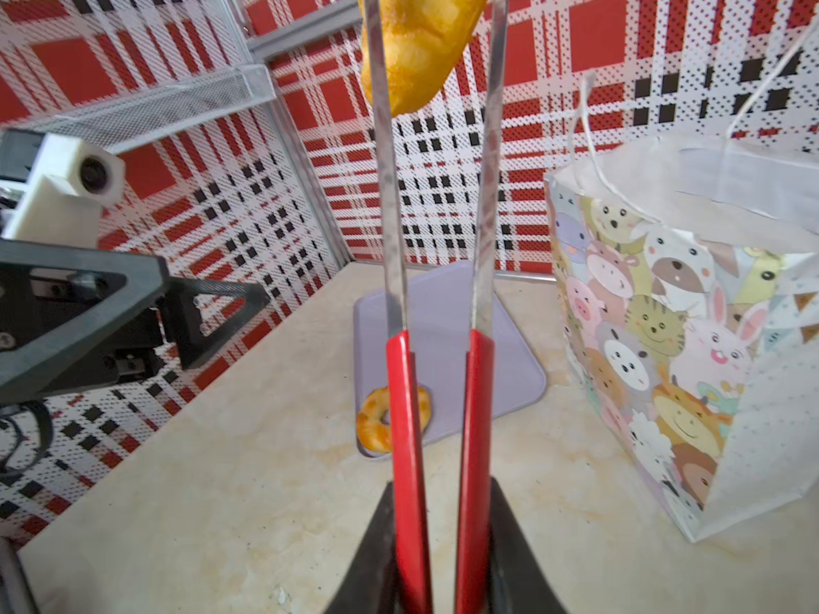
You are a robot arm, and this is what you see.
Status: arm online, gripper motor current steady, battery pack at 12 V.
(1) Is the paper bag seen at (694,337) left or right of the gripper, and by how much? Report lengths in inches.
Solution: 6.4 inches right
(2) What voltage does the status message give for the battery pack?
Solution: 12 V
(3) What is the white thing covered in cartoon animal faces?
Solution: A gift bag with handles
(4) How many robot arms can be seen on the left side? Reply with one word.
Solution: One
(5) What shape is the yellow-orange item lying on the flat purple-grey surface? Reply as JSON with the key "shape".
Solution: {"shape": "ring"}
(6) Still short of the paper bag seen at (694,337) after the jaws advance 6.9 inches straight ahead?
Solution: no
